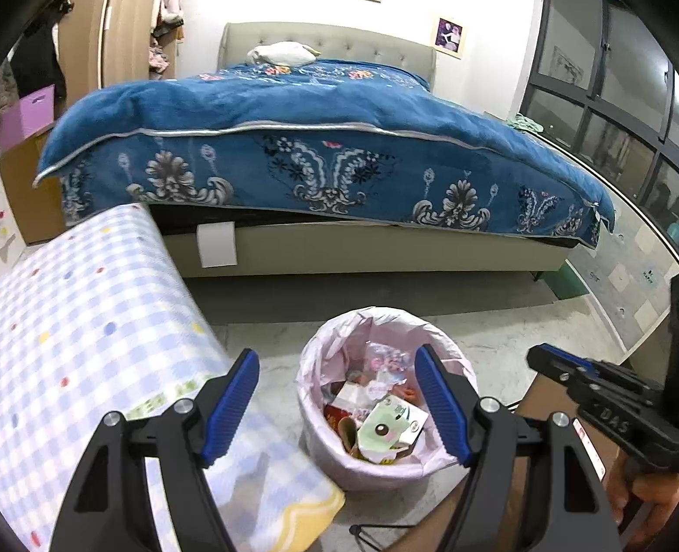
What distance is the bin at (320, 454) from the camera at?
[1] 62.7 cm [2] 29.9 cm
[2] 29.9 cm

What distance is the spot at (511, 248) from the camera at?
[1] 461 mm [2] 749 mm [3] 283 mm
[2] 749 mm

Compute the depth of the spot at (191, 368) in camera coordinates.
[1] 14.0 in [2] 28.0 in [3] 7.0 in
[3] 7.0 in

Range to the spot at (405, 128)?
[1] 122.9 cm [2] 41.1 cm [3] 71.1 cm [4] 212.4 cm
[2] 41.1 cm

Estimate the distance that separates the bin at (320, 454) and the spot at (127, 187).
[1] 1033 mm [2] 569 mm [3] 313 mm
[2] 569 mm

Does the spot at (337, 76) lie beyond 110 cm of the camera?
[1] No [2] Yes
[2] Yes

